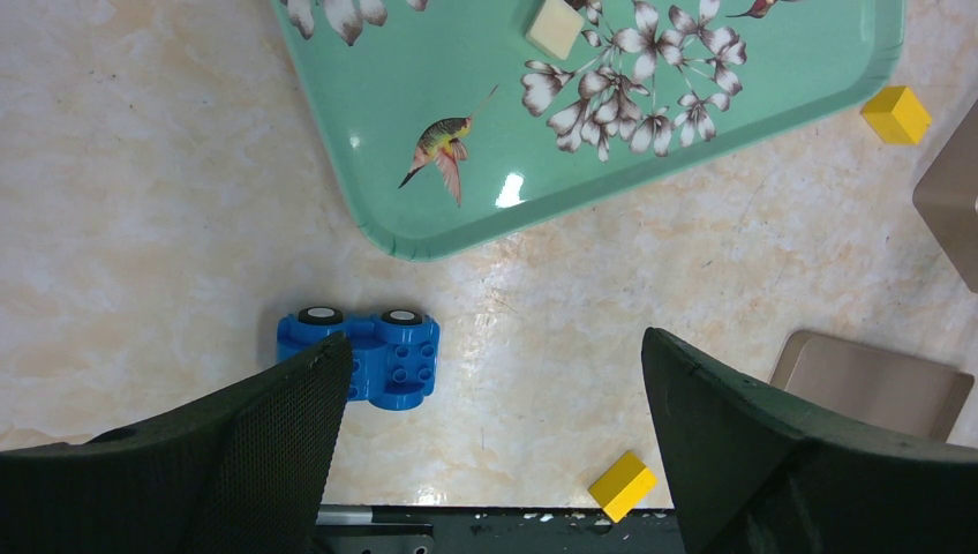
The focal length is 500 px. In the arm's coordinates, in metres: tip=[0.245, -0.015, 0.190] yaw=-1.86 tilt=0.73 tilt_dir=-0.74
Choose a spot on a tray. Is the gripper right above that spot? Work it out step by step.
Tray: at (436, 51)
Going straight down, the gripper lands at: (399, 253)
Offset right in the image ≈ 0.027 m
Offset up in the image ≈ 0.113 m
Image right, in the arm's axes = (cos(yaw), sin(yaw)) = (cos(-1.86), sin(-1.86)) = (-0.285, -0.958)
Image up, in the arm's axes = (-sin(yaw), cos(yaw)) = (0.958, -0.285)
Move = offset right · image right + offset up · image up = 0.027 · (-0.285, -0.958) + 0.113 · (0.958, -0.285) = (0.101, -0.058) m
Goal = tip + move = (0.245, -0.015) + (0.101, -0.058) = (0.346, -0.073) m
Length of the move = √(0.101² + (-0.058)²) = 0.116 m
Lined up (within 0.02 m)? 0.116 ≥ 0.02, so no
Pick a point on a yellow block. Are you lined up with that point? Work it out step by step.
Yellow block: at (894, 112)
Going straight down, the gripper lands at: (399, 253)
Offset right in the image ≈ 0.402 m
Offset up in the image ≈ 0.094 m
Image right, in the arm's axes = (cos(yaw), sin(yaw)) = (cos(-1.86), sin(-1.86)) = (-0.285, -0.958)
Image up, in the arm's axes = (-sin(yaw), cos(yaw)) = (0.958, -0.285)
Move = offset right · image right + offset up · image up = 0.402 · (-0.285, -0.958) + 0.094 · (0.958, -0.285) = (-0.025, -0.412) m
Goal = tip + move = (0.245, -0.015) + (-0.025, -0.412) = (0.220, -0.427) m
Length of the move = √((-0.025)² + (-0.412)²) = 0.413 m
Lined up (within 0.02 m)? 0.413 ≥ 0.02, so no
